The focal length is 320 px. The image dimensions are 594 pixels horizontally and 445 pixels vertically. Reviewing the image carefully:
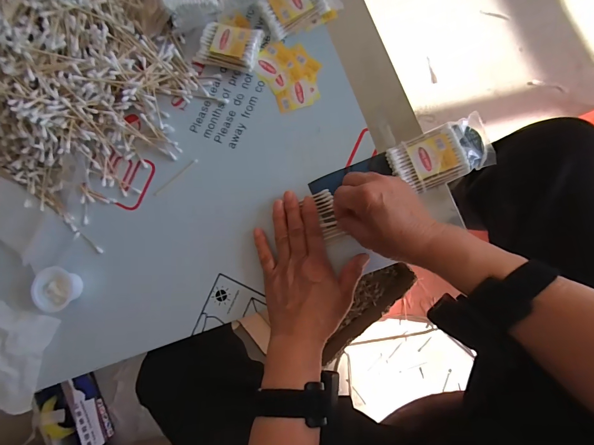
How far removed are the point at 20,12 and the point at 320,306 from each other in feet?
1.53

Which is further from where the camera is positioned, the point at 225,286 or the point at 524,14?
the point at 524,14

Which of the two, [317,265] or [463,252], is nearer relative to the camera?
[463,252]

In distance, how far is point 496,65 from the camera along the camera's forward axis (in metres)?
0.81

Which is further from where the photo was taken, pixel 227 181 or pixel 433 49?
pixel 433 49

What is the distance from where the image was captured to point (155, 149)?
0.42 m

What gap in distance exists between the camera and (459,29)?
0.85 meters

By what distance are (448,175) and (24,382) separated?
57.7cm

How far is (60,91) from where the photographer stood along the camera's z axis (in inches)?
14.79

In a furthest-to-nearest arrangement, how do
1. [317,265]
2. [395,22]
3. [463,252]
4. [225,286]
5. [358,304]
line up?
1. [395,22]
2. [358,304]
3. [225,286]
4. [317,265]
5. [463,252]

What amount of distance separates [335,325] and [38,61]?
0.45 m

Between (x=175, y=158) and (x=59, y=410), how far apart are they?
73.1 cm

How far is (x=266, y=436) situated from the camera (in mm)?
278

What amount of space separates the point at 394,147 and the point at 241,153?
0.19 meters

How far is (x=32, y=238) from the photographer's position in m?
0.42

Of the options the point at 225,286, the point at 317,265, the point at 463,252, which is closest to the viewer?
the point at 463,252

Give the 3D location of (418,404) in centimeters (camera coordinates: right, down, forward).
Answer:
(14.6, 21.9, 38.7)

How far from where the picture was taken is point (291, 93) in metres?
0.40

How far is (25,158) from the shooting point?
0.42m

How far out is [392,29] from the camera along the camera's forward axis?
0.87 meters

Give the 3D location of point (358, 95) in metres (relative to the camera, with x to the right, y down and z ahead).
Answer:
(0.074, -0.154, 0.388)

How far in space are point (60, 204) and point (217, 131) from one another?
0.752 feet

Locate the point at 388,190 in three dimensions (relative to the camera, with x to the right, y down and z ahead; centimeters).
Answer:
(8.6, -3.0, 30.2)
